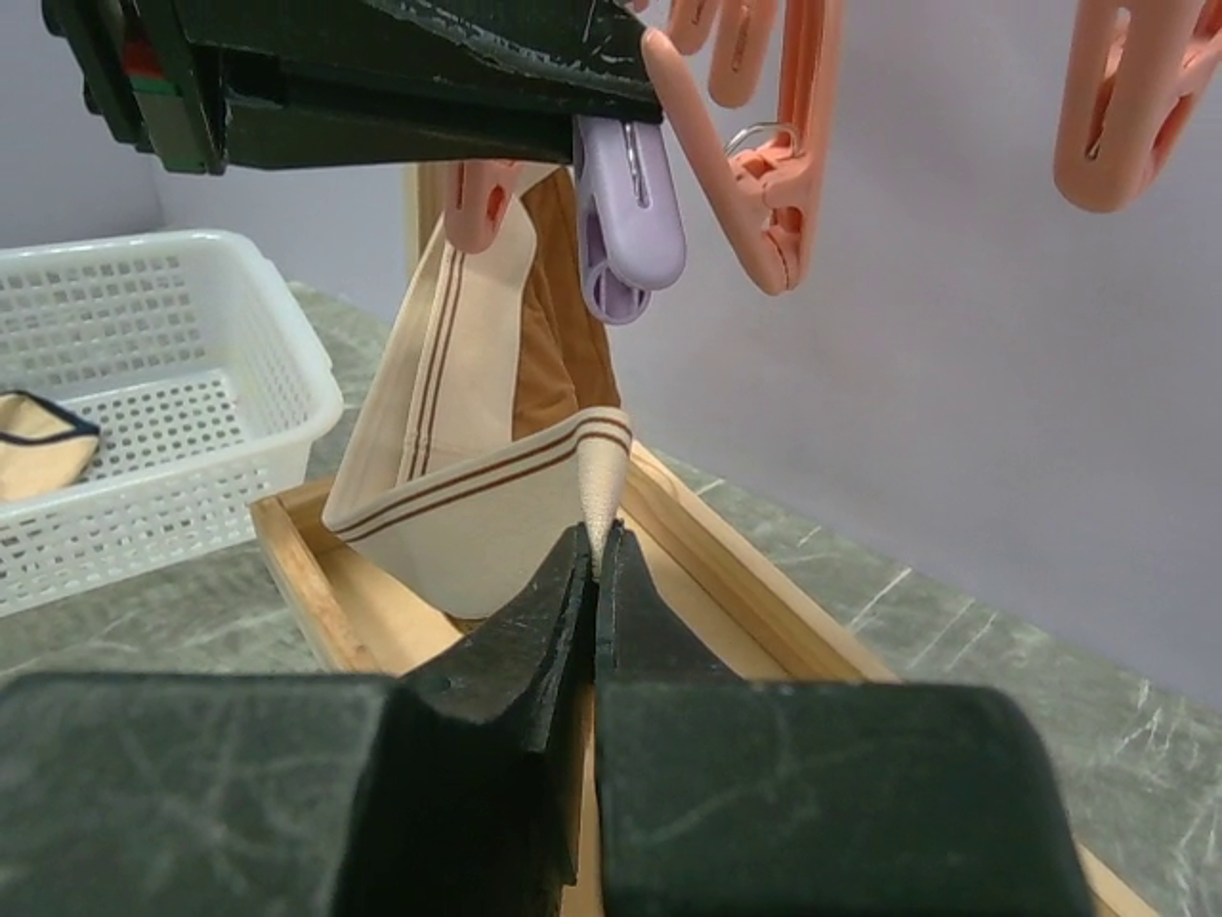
Relative to the camera, the lilac clip at (631, 220) sits at a depth of 13 centimeters.
As the crow flies, the beige garment at (39, 442) to the lilac clip at (631, 220) is 52 centimeters.
The real-world length of the lilac clip at (631, 220) comes to approximately 4 centimeters.
Comparing how far the beige garment and the pink clip at (478, 201) are from the camera, the farther is the beige garment.
